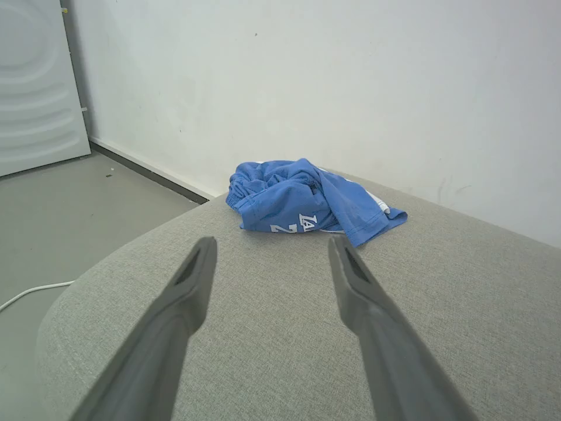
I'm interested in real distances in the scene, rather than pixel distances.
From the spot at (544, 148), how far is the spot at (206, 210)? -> Around 568 millimetres.
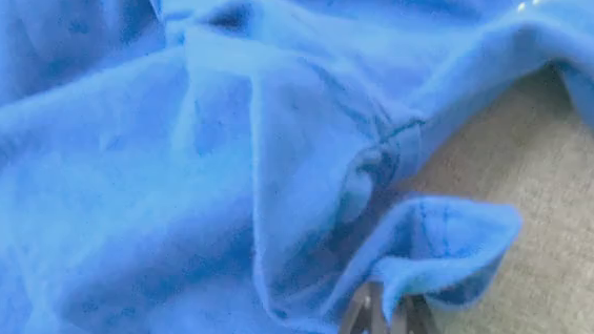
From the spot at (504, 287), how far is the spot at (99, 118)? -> Around 113 millimetres.
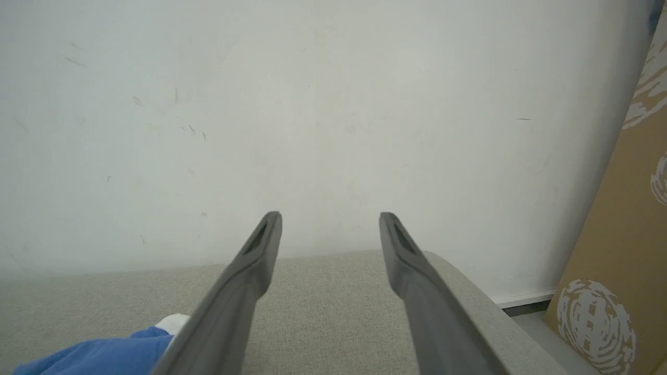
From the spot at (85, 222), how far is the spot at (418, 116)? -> Around 649 millimetres.
